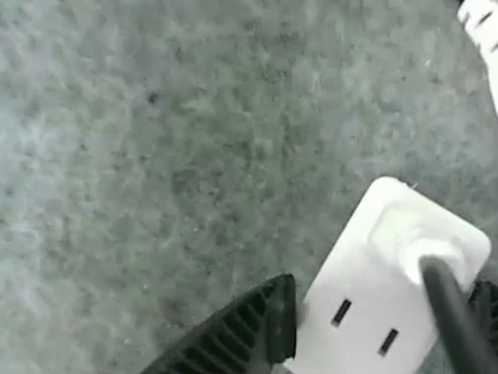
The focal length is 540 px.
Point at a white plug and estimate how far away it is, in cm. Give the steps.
Position in the image: (366, 321)
Endpoints: (319, 274), (432, 343)
Apparent size = sqrt((432 - 319)^2 + (343 - 274)^2) = 132 px
Physical size ≈ 3.0 cm
Distance from the camera = focal length * physical size / apparent size = 540 * 3.0 / 132 = 12.3 cm
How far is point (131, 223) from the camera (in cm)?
15.2
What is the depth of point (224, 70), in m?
0.145
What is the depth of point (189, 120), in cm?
14.7
